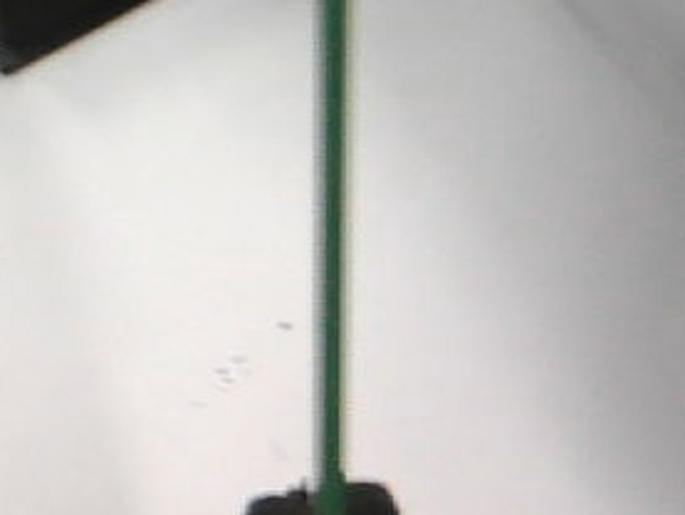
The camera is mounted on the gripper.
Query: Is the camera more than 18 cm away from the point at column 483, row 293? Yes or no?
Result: Yes.
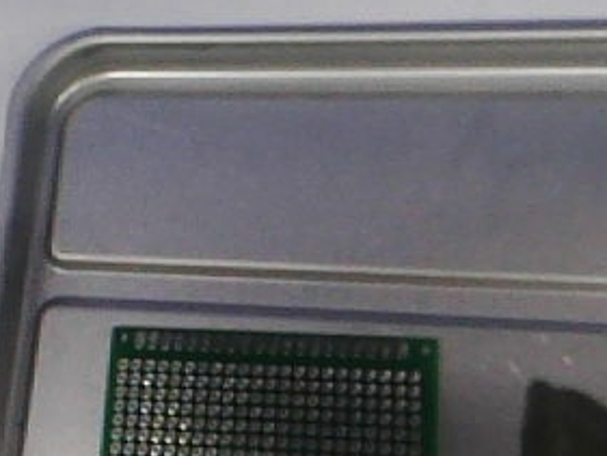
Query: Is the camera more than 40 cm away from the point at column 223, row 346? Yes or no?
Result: No.
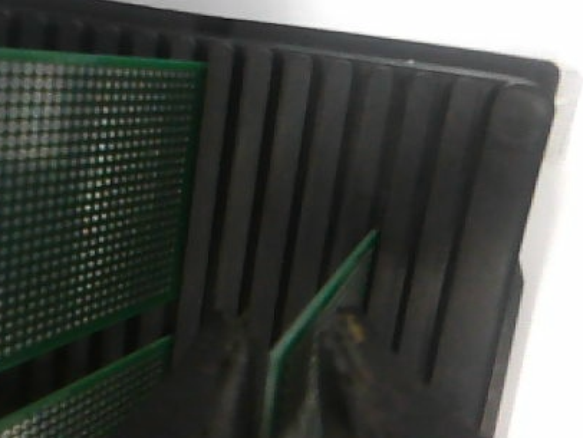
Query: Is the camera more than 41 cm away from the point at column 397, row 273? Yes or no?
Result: No.
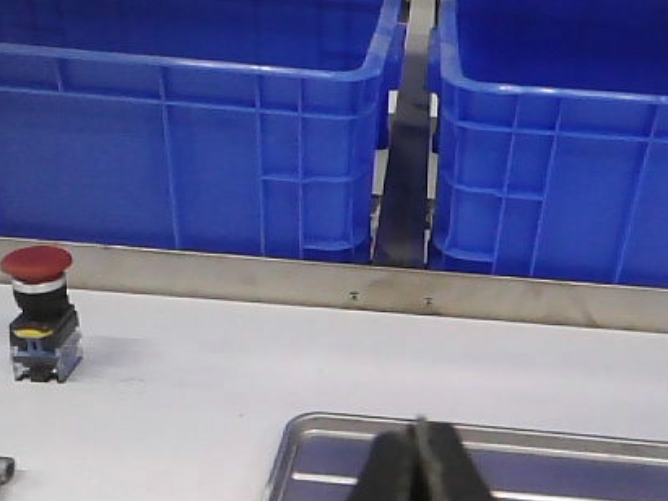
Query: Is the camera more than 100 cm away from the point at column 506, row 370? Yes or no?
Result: No.
